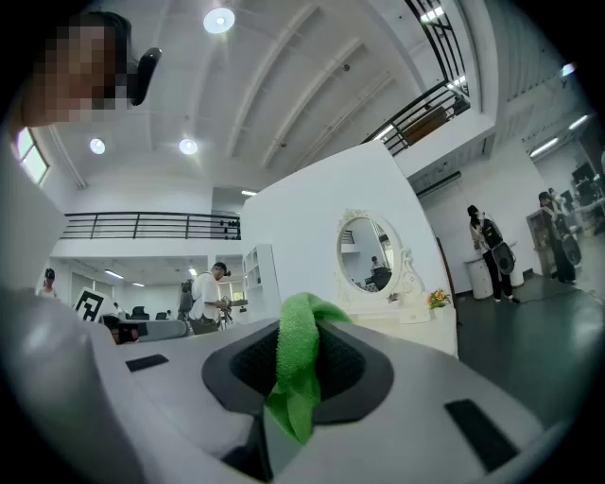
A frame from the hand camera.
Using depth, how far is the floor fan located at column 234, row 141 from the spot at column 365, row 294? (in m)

I can't answer that: there isn't a floor fan in the photo.

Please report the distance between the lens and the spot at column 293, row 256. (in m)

1.77 m

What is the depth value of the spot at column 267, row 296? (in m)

2.03 m

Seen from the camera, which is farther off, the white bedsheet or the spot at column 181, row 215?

I don't see a white bedsheet.

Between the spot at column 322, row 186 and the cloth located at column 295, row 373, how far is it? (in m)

1.49 m

